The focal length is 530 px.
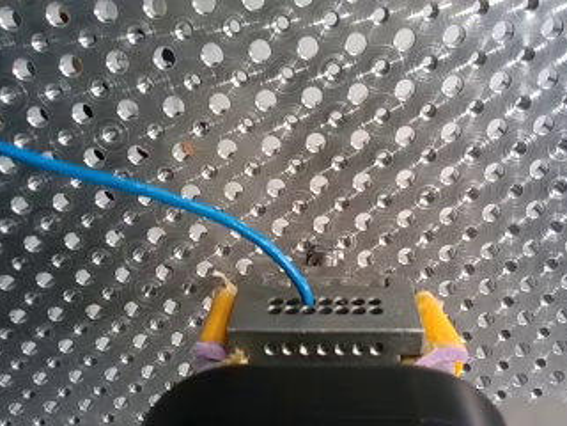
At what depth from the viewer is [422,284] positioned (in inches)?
10.33

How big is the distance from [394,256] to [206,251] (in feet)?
0.301

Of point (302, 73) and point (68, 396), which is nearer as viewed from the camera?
point (302, 73)

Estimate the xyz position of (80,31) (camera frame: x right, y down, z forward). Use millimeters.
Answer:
(-83, -74, 227)

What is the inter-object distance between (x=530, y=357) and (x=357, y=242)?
0.116m

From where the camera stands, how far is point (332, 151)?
0.786ft

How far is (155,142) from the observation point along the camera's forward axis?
0.798 feet

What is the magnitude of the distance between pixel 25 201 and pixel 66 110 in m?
0.051

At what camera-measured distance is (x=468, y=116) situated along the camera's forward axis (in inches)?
9.03

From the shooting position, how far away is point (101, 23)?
0.226m

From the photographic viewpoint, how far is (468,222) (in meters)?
0.248

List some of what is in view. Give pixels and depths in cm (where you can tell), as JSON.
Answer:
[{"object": "perforated table", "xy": [516, 134], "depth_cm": 23.1}, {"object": "grey connector", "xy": [332, 343]}, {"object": "blue cable", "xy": [121, 183]}]

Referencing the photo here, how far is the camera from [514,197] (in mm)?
242

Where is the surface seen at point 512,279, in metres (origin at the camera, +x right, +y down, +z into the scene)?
(0.114, 0.033, 0.258)

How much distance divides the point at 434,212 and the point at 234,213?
95 millimetres

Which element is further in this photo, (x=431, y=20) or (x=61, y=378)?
(x=61, y=378)

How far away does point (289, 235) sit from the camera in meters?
0.257

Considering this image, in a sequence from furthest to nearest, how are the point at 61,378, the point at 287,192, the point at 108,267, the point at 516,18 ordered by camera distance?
the point at 61,378 > the point at 108,267 > the point at 287,192 > the point at 516,18
